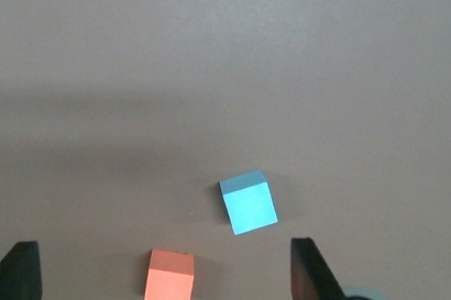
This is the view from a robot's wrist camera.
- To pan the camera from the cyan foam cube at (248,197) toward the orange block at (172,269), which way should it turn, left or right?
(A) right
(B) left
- (B)
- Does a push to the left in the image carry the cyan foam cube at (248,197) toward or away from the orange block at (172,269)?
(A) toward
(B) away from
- (A)
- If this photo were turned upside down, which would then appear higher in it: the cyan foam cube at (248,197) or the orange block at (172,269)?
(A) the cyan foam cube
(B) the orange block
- (B)
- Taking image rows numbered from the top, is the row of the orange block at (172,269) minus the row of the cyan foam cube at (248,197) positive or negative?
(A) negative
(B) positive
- (B)
